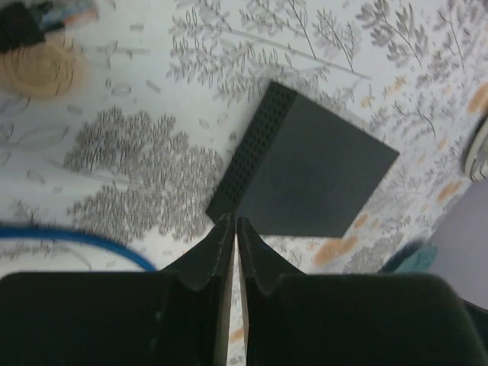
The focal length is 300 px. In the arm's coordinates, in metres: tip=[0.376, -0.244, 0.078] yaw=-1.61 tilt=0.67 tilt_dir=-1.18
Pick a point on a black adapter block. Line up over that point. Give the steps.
Black adapter block: pixel (303, 171)
Where the gripper would land: (186, 175)
Offset right in the image ≈ 0.072 m
Offset up in the image ≈ -0.009 m
Image right, in the arm's axes = (cos(yaw), sin(yaw)) = (cos(-1.61), sin(-1.61)) = (-0.039, -0.999)
Image up, in the arm's axes = (-sin(yaw), cos(yaw)) = (0.999, -0.039)
Move = offset right · image right + offset up · image up = 0.072 · (-0.039, -0.999) + (-0.009) · (0.999, -0.039) = (-0.012, -0.072) m
New position = tip + move = (0.376, -0.244) + (-0.012, -0.072) = (0.364, -0.316) m
Distance to move = √((-0.012)² + (-0.072)²) = 0.073 m
Lined up before the move (within 0.02 m)? 0.073 ≥ 0.02, so no
